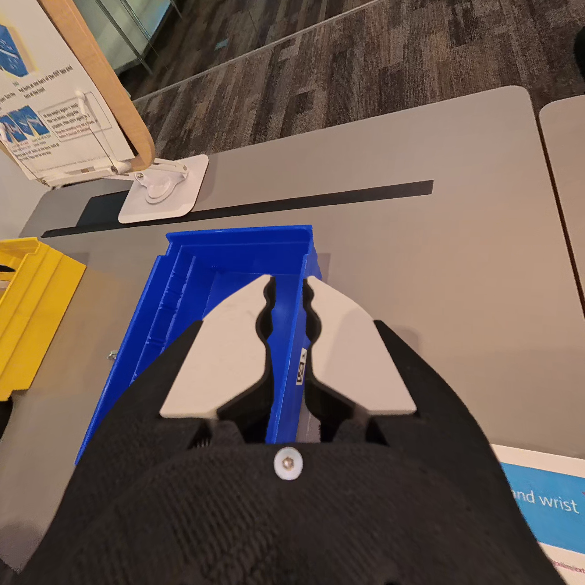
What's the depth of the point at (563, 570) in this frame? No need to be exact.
Maybe 0.19 meters.

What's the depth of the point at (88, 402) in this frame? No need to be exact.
Maybe 0.41 meters.

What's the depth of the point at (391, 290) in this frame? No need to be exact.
Maybe 0.31 meters.

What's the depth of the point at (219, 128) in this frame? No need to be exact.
Maybe 1.94 meters.

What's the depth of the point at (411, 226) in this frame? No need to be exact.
Maybe 0.33 meters.

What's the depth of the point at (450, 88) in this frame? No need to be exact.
Maybe 1.29 meters.

